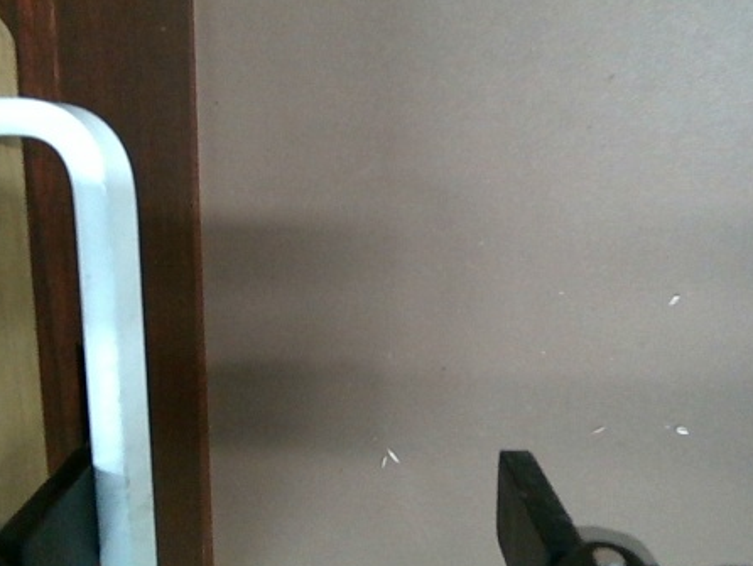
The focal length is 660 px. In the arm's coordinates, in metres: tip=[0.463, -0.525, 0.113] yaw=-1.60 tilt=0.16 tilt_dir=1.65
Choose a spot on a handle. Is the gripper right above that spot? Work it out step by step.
Handle: pixel (115, 321)
Going straight down, the gripper lands at: (369, 356)
Offset right in the picture: about -0.028 m
Offset up in the picture: about 0.051 m
Picture right, in the arm's axes = (cos(yaw), sin(yaw)) = (cos(-1.60), sin(-1.60)) = (-0.029, -1.000)
Picture up, in the arm's axes = (-sin(yaw), cos(yaw)) = (1.000, -0.029)
Move = offset right * picture right + offset up * picture up = -0.028 * (-0.029, -1.000) + 0.051 * (1.000, -0.029) = (0.052, 0.027) m
Target = tip + move = (0.463, -0.525) + (0.052, 0.027) = (0.515, -0.498) m
Length of the move = sqrt(0.052^2 + 0.027^2) = 0.059 m
Lined up (within 0.02 m)? 0.059 >= 0.02, so no
